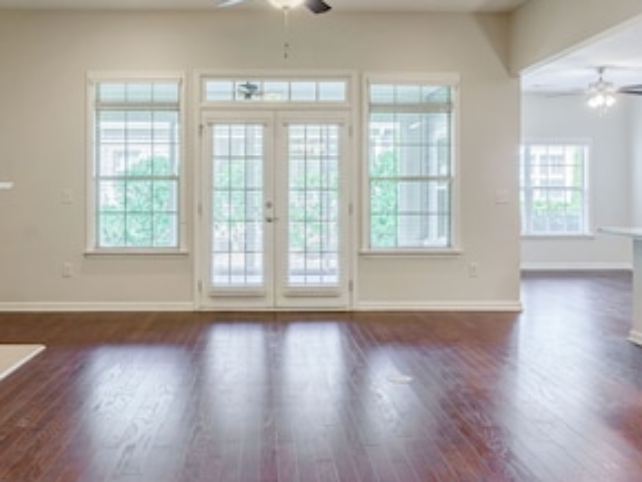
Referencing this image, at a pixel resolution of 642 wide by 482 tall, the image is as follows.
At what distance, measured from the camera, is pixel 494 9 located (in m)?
6.59

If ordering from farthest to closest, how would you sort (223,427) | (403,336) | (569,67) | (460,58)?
(569,67)
(460,58)
(403,336)
(223,427)

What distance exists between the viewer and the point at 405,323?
621 centimetres

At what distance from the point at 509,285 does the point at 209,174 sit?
130 inches

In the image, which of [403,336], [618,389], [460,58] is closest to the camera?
[618,389]

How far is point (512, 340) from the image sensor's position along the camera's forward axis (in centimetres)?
557

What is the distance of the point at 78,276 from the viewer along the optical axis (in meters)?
6.43

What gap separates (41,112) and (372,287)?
12.5 ft

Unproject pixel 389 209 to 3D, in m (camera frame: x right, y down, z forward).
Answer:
(0.70, -0.34, 6.80)

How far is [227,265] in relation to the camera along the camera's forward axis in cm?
663

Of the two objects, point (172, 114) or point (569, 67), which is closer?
point (172, 114)

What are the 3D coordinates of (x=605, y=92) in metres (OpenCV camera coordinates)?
(3.56, -1.90, 8.28)

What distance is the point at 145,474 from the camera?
292cm

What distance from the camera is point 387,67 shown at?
661 centimetres

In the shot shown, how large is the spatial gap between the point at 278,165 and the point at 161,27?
1.84m

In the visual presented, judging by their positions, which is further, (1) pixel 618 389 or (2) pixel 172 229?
(2) pixel 172 229

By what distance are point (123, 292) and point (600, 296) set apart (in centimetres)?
548

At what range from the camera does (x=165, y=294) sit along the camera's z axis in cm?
654

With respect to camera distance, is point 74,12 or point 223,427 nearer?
point 223,427

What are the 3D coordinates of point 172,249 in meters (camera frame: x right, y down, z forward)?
(-1.52, 0.07, 6.50)

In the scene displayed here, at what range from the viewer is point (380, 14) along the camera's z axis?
655 cm

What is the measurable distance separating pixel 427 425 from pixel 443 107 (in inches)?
158

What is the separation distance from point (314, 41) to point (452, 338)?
3198mm
